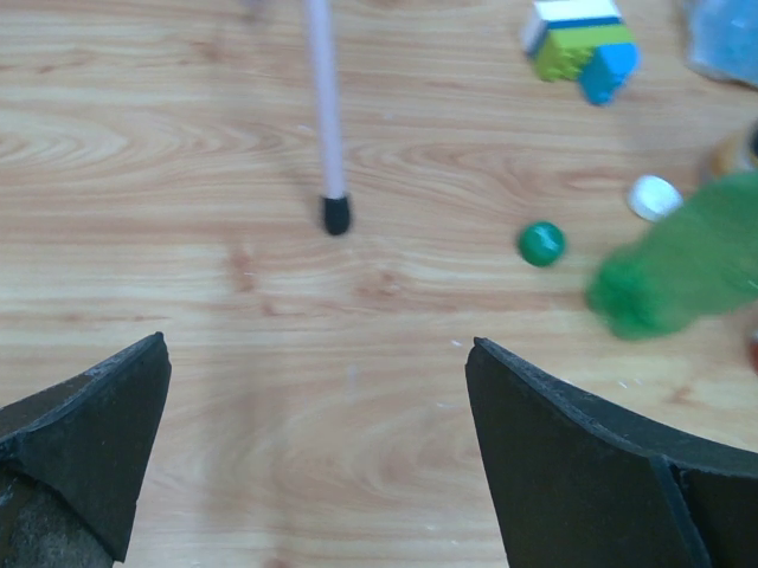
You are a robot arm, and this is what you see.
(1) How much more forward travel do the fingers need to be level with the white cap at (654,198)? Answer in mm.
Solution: About 195 mm.
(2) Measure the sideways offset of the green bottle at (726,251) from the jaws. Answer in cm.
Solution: 18.6 cm right.
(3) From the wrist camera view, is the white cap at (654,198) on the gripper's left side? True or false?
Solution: False.
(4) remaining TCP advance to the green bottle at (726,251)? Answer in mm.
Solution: About 80 mm.
